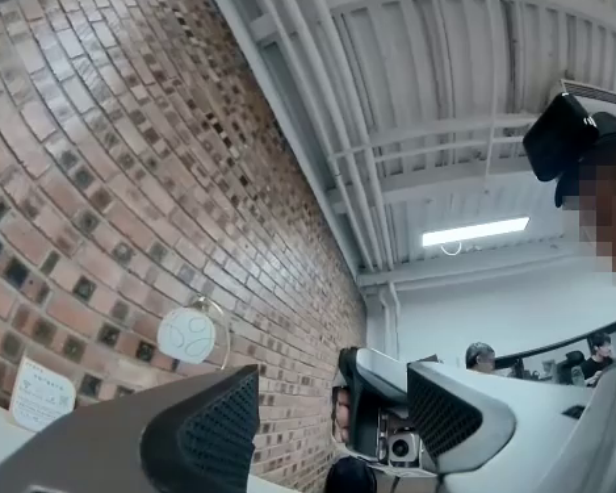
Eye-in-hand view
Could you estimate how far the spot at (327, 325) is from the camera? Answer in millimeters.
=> 1434 mm
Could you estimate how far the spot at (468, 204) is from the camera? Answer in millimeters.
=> 2016 mm
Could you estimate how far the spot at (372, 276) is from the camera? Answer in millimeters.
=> 2725 mm
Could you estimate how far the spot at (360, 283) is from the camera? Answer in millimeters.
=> 2745 mm
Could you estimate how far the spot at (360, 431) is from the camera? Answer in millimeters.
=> 145 mm
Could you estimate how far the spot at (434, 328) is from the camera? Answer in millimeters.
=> 2389 mm
